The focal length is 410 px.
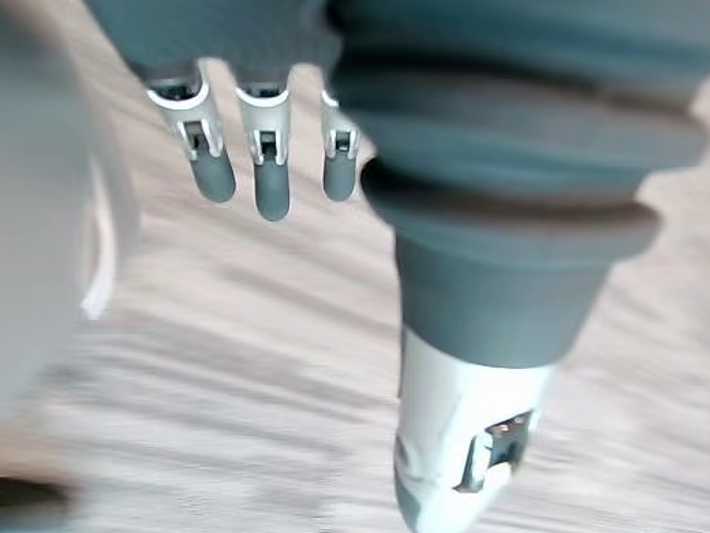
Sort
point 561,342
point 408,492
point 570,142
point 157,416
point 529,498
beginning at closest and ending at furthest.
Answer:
point 570,142, point 561,342, point 408,492, point 157,416, point 529,498

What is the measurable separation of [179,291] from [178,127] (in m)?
0.42

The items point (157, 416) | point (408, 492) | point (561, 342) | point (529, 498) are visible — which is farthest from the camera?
point (529, 498)

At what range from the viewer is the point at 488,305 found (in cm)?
6.2

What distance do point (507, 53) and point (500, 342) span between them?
4.0 centimetres

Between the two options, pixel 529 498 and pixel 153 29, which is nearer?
pixel 153 29

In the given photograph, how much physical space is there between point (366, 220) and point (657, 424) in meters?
0.83

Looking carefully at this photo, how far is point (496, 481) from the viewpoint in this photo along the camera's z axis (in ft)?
0.31

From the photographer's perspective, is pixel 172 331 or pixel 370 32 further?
pixel 172 331

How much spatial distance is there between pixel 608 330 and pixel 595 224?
980 mm

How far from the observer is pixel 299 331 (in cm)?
58.3

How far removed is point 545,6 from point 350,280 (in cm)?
58.3

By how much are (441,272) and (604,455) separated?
1024mm

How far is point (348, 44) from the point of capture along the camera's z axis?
0.06 meters

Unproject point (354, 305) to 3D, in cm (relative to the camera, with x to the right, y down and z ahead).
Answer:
(-0.2, 5.9, 62.6)

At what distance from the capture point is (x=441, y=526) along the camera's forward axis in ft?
0.35

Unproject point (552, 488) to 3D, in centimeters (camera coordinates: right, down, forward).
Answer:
(39.0, 44.1, 81.1)

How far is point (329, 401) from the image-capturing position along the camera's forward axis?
59.9 cm

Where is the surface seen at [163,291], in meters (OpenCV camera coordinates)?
(-0.241, 0.032, 0.506)

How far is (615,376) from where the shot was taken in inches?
34.81

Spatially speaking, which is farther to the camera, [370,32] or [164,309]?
[164,309]

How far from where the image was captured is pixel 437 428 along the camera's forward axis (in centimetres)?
7.8

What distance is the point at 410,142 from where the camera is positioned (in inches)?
2.06
